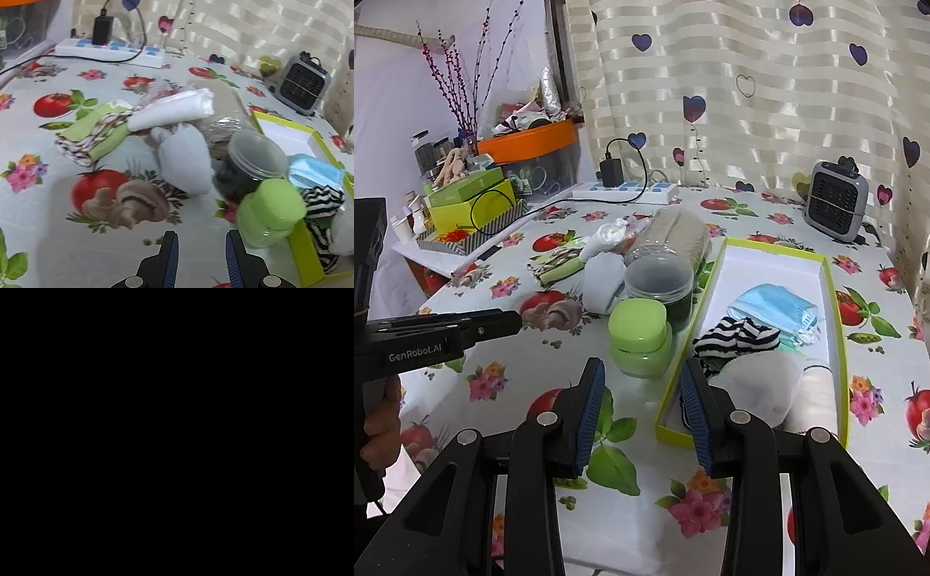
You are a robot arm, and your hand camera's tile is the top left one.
Prompt: Is the tablecloth seen at (13, 230) nearer the camera than pixel (141, 191) is? Reply YES or NO.
Response: YES.

Prompt: Is the green lidded tub seen at (270, 214) nearer the camera than the pale grey-white sock seen at (185, 160) is? Reply YES or NO.
Response: YES.

Prompt: Is pixel (163, 28) nearer the camera than the white rolled cloth seen at (174, 111) is? Reply YES or NO.
Response: NO.

